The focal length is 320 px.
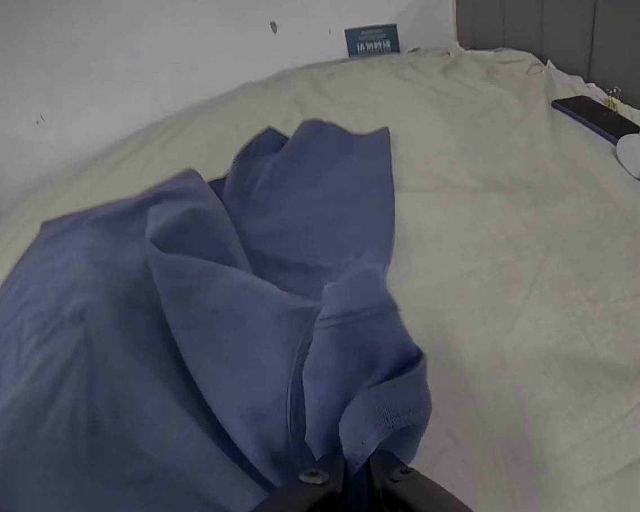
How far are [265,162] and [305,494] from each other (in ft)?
0.97

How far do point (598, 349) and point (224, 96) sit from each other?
1037mm

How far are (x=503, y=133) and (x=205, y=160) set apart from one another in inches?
14.32

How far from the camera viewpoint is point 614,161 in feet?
0.79

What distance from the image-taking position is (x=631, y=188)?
20.6 cm

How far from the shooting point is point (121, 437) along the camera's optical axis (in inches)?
5.62

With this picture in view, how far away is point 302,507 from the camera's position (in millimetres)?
61

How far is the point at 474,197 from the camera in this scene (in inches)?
9.03

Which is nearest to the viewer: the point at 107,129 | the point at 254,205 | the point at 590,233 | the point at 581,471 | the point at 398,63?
the point at 581,471

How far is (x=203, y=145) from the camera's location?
0.47m

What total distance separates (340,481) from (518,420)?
0.09 meters

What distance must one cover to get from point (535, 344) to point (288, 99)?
0.57m

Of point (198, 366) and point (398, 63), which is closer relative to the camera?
point (198, 366)

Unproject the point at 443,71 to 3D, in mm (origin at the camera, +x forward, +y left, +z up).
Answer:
(534, -222, 368)

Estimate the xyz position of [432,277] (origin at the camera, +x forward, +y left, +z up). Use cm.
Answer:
(18.1, -6.6, -1.1)

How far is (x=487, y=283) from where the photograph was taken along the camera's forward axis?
169 mm

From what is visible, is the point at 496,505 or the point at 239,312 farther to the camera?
the point at 239,312

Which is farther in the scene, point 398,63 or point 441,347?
point 398,63

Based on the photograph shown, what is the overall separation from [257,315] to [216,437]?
0.07 metres

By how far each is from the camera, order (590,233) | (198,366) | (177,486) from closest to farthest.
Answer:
(177,486), (198,366), (590,233)

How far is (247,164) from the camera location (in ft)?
1.04

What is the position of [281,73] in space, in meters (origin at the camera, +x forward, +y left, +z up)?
(0.958, 0.139, 0.602)

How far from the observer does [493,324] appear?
0.15 m
